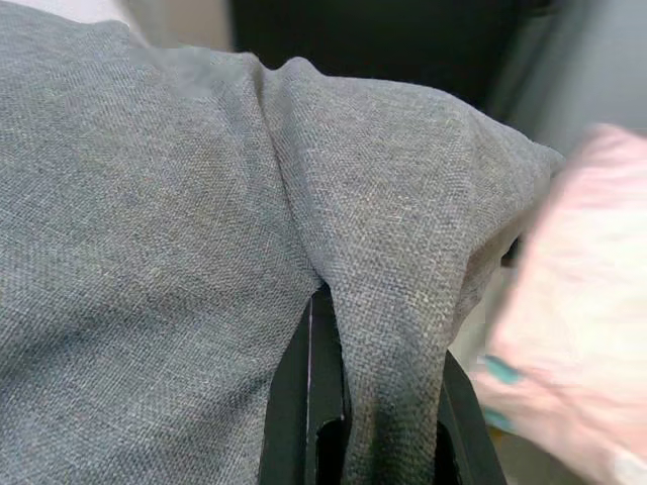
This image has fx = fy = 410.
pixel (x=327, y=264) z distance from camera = 8.2 centimeters.
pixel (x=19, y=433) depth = 8.5 centimeters.
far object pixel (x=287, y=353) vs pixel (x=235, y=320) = Pixel (x=235, y=320).
